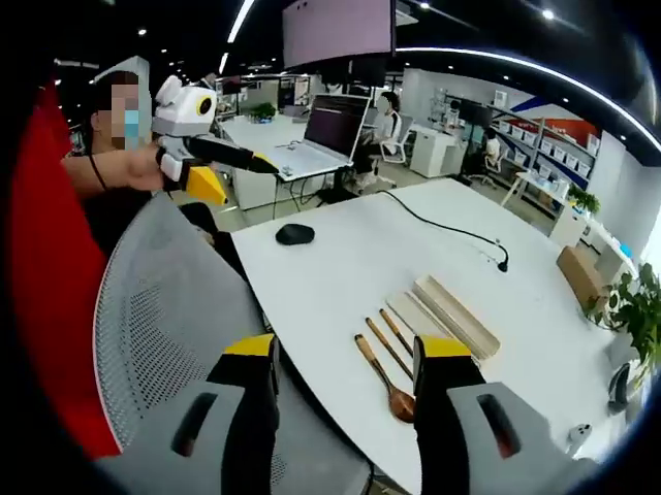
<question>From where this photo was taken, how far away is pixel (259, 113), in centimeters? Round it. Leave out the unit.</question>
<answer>270</answer>
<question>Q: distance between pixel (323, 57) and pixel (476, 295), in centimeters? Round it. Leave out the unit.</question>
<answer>88</answer>
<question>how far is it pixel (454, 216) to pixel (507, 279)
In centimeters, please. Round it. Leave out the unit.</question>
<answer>35</answer>
